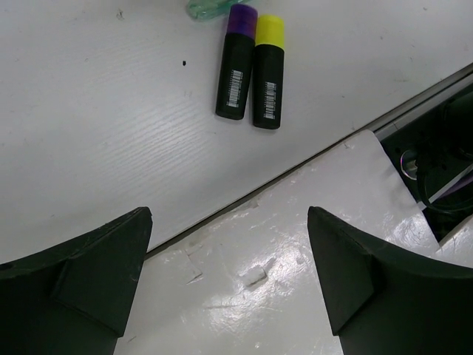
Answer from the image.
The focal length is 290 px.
**Question:** I need to line up with the translucent green tube at (208, 12). How far sideways? No need to be exact.
**Answer:** About 20 millimeters to the left.

**Question:** Would a 300 millimeters advance of the TCP along its approach vector fall short of the translucent green tube at (208, 12)?
**Answer:** No

